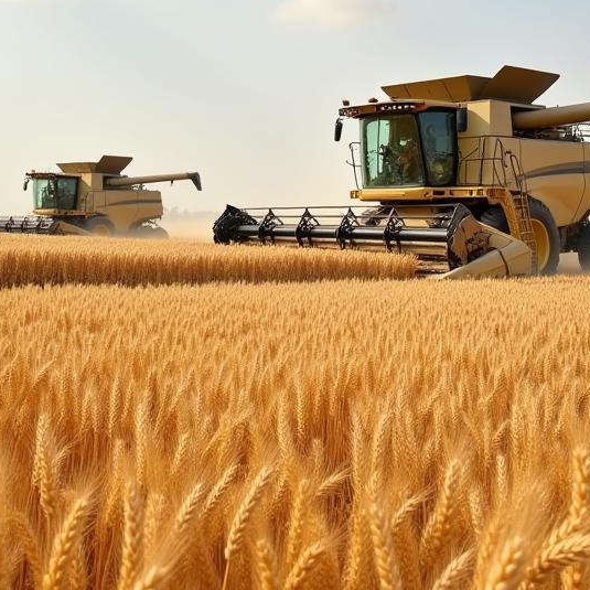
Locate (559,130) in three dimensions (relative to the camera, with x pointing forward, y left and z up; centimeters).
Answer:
(1634, -560, 349)

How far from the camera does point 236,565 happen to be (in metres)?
1.30

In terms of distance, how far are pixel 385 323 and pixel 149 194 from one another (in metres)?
26.4

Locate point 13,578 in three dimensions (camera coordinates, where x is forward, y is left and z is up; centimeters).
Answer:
(161, 56, -56)

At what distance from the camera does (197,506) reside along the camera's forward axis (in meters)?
1.19

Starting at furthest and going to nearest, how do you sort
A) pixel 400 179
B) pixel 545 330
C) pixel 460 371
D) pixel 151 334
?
pixel 400 179 > pixel 545 330 > pixel 151 334 > pixel 460 371

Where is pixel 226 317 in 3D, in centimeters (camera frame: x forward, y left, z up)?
(482, 42, -13)

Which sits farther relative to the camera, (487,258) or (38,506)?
(487,258)

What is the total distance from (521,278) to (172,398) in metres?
9.51

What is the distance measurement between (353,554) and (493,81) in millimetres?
15056

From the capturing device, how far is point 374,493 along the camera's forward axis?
1188mm

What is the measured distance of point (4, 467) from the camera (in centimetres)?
143

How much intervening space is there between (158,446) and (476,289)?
22.3 ft

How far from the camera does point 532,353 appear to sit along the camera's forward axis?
3739 millimetres

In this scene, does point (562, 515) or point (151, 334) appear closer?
point (562, 515)

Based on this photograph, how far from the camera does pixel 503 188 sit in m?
13.3

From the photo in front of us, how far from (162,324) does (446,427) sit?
234 cm

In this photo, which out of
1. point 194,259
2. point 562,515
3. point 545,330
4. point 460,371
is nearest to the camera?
point 562,515

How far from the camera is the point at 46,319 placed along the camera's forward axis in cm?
449

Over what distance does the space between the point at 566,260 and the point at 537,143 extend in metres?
8.85

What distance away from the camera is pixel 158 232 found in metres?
30.2

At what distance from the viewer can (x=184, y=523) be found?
44.3 inches

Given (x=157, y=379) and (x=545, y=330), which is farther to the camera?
(x=545, y=330)
